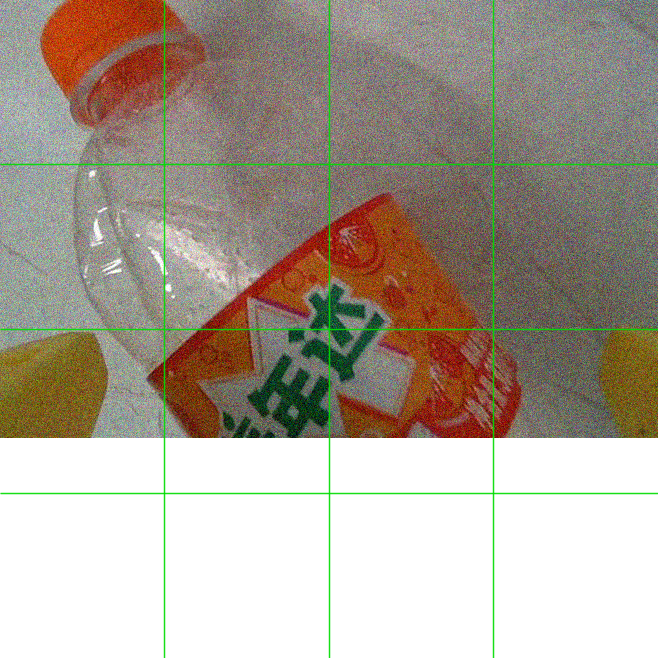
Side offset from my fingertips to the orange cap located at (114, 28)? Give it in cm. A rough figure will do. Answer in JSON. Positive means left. {"left_cm": 5}
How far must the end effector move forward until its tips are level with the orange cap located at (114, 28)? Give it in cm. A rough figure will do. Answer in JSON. {"estimate_cm": 3}
